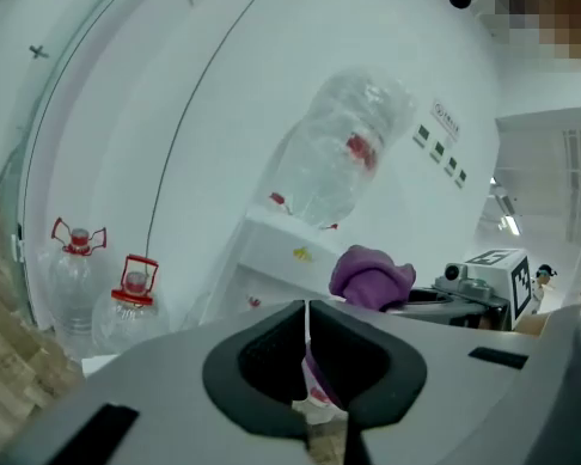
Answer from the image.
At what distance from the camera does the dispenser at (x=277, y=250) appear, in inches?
14.7 inches

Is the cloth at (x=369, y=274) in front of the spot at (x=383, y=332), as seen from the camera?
no

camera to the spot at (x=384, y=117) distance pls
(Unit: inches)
14.1 inches

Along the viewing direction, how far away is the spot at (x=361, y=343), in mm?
67 millimetres

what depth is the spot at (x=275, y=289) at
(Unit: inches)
16.5 inches

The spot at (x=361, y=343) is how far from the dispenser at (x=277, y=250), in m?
0.313 metres

